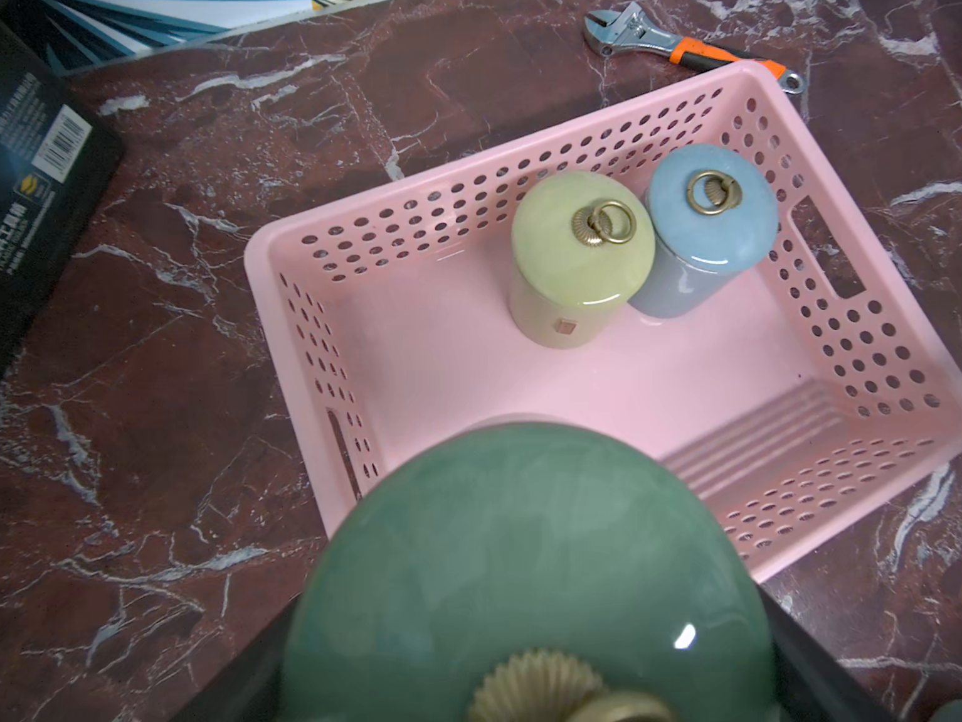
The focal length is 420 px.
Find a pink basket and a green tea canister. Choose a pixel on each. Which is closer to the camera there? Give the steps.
Pink basket: pixel (865, 333), depth ≈ 27.8 cm
Green tea canister: pixel (527, 556), depth ≈ 6.3 cm
Comparison: 6.3 < 27.8
Closer to the camera: green tea canister
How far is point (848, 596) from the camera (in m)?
0.286
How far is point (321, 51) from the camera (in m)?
0.351
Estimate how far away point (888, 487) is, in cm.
22.1
